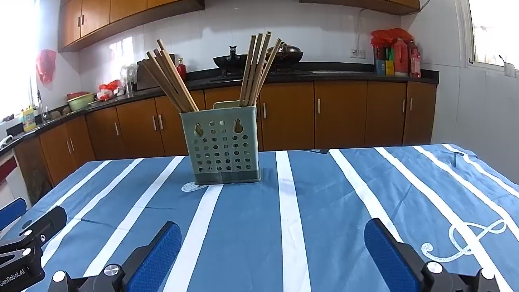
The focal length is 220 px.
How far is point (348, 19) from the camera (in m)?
1.725
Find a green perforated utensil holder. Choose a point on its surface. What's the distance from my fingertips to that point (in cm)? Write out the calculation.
Where the fingertips would meet: pixel (275, 219), depth ≈ 12.9 cm
Green perforated utensil holder: pixel (221, 137), depth ≈ 36.8 cm
Forward = object depth - fingertip depth = 36.8 - 12.9 = 23.9 cm
Right of the fingertips ≈ -9.1 cm
Down from the fingertips ≈ -7.3 cm
Total distance = √(forward² + right² + down²) = √(23.9² + (-9.1)² + (-7.3)²) = 26.6 cm
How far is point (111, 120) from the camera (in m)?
1.384
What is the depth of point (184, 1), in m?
1.311
